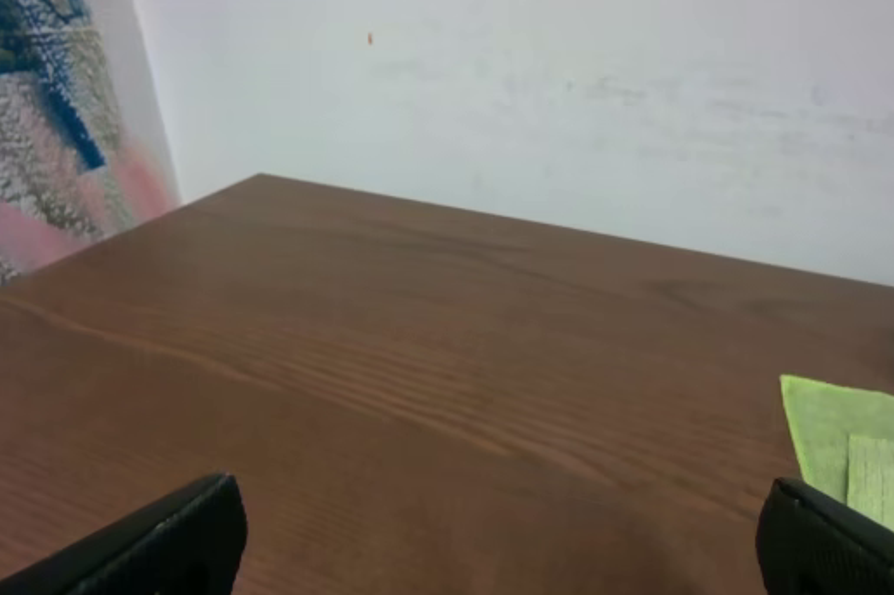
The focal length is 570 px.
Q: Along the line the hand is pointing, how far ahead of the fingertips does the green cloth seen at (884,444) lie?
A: About 210 millimetres.
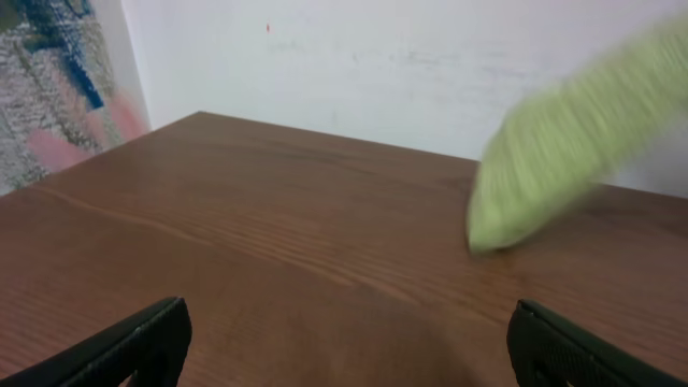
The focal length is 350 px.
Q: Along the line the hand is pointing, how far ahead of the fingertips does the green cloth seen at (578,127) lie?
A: About 239 millimetres.
